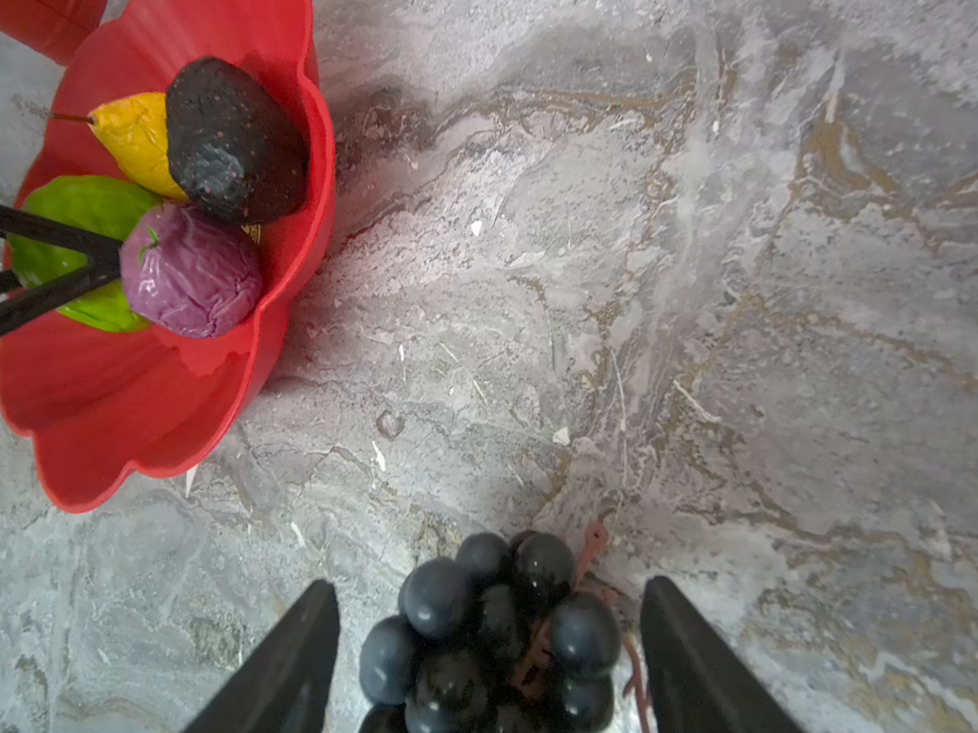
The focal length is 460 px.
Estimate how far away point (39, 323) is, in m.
0.26
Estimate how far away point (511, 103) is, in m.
0.19
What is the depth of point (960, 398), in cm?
12.0
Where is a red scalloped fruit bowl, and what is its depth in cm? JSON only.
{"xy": [123, 403], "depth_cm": 24.3}
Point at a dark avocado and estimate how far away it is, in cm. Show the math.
Position in the image: (238, 149)
Opposite edges: (180, 186), (281, 105)
Span in pixels = sqrt((281 - 180)^2 + (186 - 105)^2) = 129 px
Actual span: about 5.4 cm
Depth = focal length * actual span / span in pixels = 460 * 5.4 / 129 = 19.3 cm
